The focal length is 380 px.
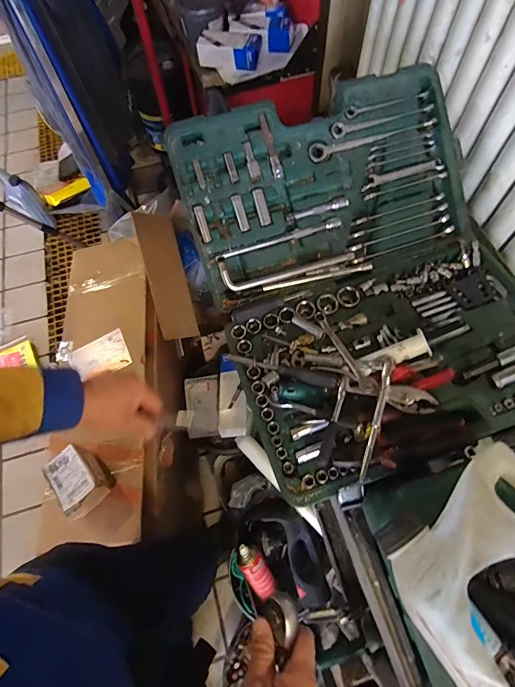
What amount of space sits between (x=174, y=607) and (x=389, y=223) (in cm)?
77.0

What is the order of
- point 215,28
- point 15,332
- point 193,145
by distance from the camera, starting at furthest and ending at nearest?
1. point 15,332
2. point 215,28
3. point 193,145

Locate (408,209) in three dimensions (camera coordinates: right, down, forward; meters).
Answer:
(0.303, -0.269, 0.754)

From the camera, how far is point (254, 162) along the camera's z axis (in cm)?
68.7

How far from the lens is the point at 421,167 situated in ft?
2.437

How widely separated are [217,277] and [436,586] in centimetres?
55.7

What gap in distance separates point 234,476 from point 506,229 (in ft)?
3.337

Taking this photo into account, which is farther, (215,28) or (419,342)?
(215,28)

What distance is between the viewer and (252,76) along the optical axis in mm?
1226

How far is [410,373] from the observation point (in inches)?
24.01

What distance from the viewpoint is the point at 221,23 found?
49.00 inches

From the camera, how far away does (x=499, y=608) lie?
0.371m

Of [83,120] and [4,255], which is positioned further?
[4,255]

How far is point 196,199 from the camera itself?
673 mm

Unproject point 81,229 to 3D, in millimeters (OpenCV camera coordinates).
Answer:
(-979, -632, 2085)

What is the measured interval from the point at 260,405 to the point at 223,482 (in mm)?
730

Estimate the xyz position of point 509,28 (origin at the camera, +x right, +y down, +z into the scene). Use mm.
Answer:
(448, -558, 666)

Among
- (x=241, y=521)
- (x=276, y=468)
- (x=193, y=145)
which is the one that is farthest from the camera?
(x=241, y=521)

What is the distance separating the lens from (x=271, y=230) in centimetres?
70.3

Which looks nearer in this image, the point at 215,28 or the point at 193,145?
the point at 193,145

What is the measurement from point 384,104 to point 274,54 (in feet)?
2.396

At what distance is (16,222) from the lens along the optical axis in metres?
2.125

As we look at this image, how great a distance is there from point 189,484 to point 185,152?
1.131m
